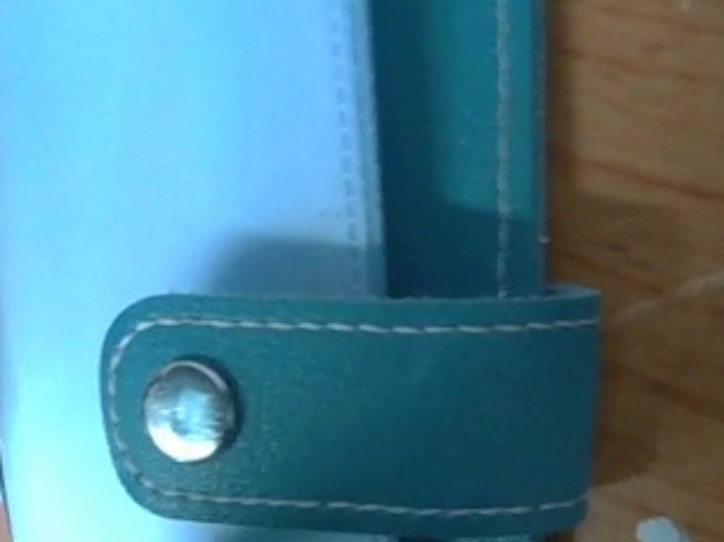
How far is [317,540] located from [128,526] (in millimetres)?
26

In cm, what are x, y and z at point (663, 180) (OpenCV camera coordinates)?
(2.8, -0.8, 8.7)

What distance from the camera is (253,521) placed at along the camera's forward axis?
85mm

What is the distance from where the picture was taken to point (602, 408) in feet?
0.298

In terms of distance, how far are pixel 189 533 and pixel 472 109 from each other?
54 mm

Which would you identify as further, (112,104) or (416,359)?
(112,104)

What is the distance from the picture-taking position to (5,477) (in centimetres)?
11.7

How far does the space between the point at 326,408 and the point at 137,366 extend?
19mm

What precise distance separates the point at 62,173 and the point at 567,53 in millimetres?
57

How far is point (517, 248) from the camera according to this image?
0.087 metres

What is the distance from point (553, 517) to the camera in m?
0.080

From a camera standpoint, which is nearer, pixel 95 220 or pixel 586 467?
pixel 586 467

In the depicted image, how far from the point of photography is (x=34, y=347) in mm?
112

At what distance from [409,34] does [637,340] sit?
0.119 feet

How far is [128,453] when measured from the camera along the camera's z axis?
88 millimetres

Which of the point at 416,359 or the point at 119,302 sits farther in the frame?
the point at 119,302

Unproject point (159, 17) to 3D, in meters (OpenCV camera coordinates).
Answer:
(-0.021, -0.026, 0.095)

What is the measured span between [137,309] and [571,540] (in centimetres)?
4.9

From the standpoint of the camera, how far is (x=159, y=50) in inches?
3.77

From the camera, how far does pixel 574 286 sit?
0.298ft

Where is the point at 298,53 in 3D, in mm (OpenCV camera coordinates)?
(-6, -20, 88)
